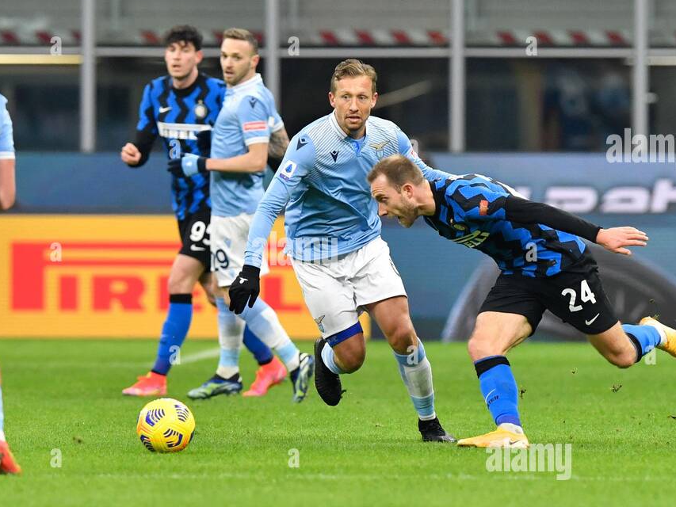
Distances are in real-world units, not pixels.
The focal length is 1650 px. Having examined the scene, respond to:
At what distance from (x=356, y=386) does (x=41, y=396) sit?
2.32m

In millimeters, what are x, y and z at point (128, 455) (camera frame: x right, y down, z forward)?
(-972, 941, 7614)

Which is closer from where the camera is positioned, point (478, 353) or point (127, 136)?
point (478, 353)

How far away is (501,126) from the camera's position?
777 inches

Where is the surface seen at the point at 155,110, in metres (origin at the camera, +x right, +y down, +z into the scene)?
(-1.22, -0.96, 11.00)

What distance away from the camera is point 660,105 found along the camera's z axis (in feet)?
65.5

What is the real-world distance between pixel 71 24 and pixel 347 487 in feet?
43.5

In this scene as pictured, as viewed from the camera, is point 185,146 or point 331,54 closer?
point 185,146

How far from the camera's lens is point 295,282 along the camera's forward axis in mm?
15977

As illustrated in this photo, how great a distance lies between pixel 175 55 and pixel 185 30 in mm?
189

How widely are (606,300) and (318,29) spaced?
10.5 meters

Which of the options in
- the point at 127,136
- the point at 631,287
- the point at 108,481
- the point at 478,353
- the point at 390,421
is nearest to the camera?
the point at 108,481

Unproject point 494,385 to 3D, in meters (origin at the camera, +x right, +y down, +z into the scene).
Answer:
(0.74, 0.62, 7.79)

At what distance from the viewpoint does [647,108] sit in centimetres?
1818

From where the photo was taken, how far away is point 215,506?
19.7ft

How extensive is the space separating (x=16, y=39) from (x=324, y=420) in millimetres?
10790

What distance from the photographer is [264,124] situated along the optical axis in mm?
10465

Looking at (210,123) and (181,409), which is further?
(210,123)

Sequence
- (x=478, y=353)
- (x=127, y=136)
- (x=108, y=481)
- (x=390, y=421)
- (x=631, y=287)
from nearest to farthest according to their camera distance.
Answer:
(x=108, y=481)
(x=478, y=353)
(x=390, y=421)
(x=631, y=287)
(x=127, y=136)

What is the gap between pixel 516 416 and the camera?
308 inches

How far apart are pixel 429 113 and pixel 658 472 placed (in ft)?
42.8

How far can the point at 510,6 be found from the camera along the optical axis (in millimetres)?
18183

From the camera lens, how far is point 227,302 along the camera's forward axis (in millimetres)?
10933
